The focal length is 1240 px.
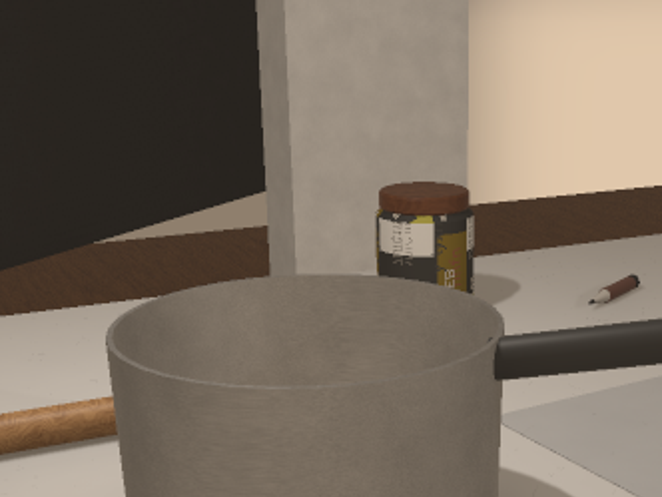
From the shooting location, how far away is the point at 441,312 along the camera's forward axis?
2.307 feet

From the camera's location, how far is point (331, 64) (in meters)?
2.42

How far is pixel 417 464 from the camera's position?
565 millimetres

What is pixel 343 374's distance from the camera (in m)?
0.74

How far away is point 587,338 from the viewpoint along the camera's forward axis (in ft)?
1.91

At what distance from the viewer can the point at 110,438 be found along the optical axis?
0.80 meters

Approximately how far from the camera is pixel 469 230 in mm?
1031
